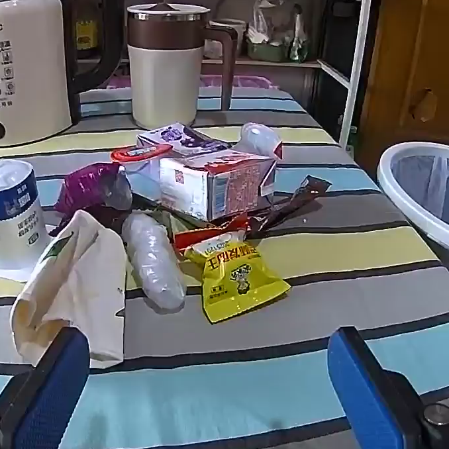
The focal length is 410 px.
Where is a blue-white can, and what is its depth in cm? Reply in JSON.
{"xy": [4, 212], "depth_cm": 22.7}
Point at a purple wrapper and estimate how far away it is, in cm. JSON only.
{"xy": [91, 188], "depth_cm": 26.4}
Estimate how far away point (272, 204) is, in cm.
30.8
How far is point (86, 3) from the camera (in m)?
1.129
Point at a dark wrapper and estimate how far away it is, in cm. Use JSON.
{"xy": [292, 202], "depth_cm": 30.6}
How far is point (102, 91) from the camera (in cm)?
55.6
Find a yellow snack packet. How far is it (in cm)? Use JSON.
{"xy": [240, 274], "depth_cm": 23.5}
